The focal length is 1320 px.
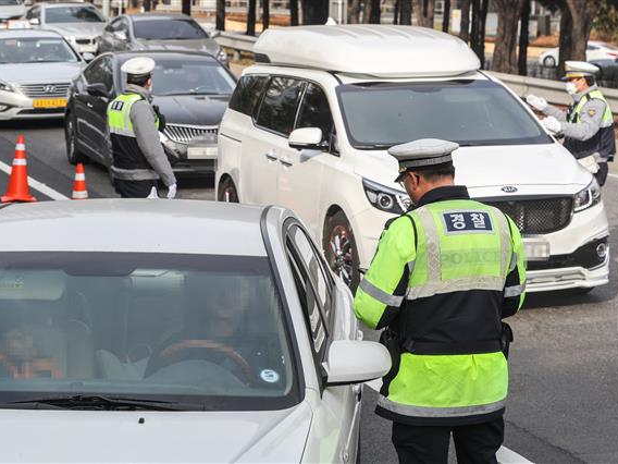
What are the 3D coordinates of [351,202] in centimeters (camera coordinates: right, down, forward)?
(33, -23, 1000)

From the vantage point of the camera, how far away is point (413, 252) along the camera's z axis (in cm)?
480

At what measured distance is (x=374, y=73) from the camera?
36.0 ft

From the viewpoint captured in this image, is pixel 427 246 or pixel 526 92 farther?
pixel 526 92

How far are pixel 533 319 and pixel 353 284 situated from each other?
4.56ft

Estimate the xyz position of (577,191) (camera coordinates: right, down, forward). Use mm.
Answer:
(2042, -311, 10056)

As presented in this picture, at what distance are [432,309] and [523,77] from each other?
68.1ft

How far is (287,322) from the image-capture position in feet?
15.4

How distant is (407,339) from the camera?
15.9 feet

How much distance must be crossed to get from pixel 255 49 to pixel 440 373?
8.28 m

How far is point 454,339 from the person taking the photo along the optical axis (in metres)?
4.79

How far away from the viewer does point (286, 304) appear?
4.77 metres

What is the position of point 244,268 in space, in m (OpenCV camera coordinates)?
(-0.24, 0.14, 4.88)

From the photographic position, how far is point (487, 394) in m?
4.82

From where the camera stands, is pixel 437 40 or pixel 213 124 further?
pixel 213 124

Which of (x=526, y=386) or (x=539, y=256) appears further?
(x=539, y=256)

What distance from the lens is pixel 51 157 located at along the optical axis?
19255mm

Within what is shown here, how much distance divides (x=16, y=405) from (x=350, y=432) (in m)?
1.25

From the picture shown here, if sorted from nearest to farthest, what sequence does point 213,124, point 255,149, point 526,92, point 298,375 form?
point 298,375 < point 255,149 < point 213,124 < point 526,92

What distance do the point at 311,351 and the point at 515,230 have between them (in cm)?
97

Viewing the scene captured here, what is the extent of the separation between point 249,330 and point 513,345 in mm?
4826

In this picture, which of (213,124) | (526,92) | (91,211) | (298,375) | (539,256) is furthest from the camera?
(526,92)

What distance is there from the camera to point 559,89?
23569 mm
